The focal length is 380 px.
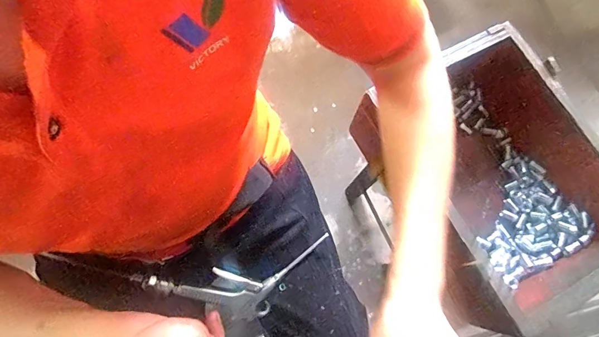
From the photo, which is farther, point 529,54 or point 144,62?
point 529,54

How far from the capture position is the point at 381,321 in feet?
1.034

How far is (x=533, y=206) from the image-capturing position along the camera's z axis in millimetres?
599

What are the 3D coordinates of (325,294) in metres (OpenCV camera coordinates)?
(0.036, 0.170, 0.510)

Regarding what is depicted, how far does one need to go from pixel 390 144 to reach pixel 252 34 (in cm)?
16.4

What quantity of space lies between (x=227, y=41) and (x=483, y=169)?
0.545 metres

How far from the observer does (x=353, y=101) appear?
1074 millimetres

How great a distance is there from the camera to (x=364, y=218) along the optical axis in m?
1.019

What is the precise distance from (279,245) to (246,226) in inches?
2.03

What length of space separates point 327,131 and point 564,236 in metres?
0.643

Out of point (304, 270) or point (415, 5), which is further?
point (304, 270)

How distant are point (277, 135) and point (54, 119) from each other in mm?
369

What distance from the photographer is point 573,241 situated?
1.828 ft

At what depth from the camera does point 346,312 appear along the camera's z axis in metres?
0.513

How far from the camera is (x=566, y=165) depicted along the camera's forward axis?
56.9cm

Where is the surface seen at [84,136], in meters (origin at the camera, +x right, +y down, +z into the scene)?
(-0.122, -0.018, 0.214)

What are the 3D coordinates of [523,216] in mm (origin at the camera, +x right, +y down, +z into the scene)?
(357, 76, 601)

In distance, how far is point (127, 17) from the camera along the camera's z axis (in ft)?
0.621

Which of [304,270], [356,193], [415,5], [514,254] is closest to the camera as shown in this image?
[415,5]

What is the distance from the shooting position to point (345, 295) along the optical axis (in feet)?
1.719

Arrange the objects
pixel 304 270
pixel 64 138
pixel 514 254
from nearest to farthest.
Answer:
1. pixel 64 138
2. pixel 304 270
3. pixel 514 254

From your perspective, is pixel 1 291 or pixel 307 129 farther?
pixel 307 129

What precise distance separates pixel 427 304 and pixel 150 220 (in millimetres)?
256
